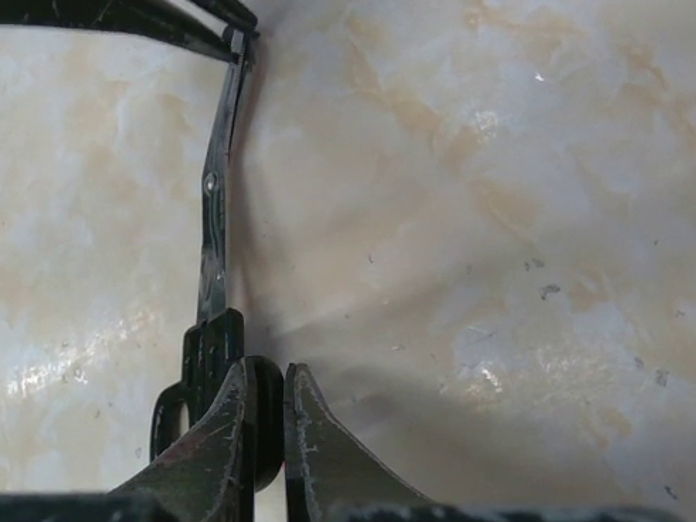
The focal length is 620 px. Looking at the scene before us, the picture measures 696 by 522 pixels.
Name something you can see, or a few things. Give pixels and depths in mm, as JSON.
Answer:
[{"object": "scissors", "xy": [213, 221], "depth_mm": 186}]

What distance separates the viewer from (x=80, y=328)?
207mm

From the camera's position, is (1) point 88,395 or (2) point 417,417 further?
(1) point 88,395

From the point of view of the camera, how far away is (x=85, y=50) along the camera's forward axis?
235mm

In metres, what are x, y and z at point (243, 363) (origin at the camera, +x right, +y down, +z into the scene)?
(-0.024, 0.024, 0.138)

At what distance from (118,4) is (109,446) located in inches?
5.19

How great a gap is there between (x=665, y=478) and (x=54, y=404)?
185mm

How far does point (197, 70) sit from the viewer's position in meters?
0.205

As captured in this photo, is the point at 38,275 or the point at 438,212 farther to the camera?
the point at 38,275

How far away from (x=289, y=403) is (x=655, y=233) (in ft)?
0.277

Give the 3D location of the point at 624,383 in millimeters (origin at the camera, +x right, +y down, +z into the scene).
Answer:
(57, 26, 131)

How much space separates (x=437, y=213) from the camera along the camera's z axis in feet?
0.515

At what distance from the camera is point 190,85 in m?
0.205

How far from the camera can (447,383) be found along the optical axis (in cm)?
14.7

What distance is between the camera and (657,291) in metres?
0.132

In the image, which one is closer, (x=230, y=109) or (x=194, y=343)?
(x=194, y=343)

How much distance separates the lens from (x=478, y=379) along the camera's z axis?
144mm

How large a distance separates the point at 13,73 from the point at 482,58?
204mm
